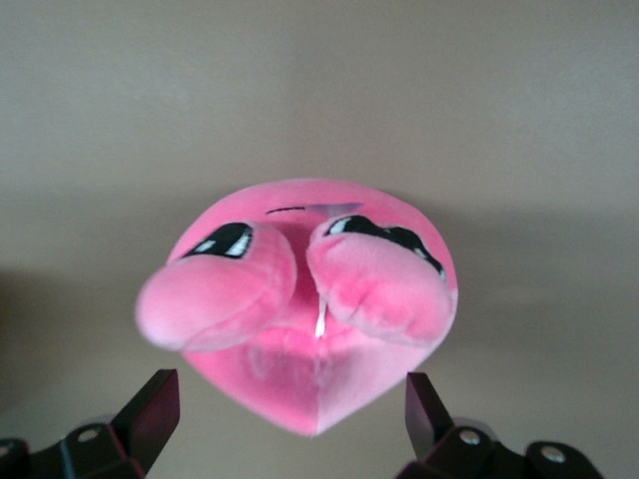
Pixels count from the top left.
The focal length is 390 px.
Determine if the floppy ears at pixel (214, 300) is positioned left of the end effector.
Yep
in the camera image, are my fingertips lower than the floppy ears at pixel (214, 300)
Yep
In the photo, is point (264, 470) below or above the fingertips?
Below
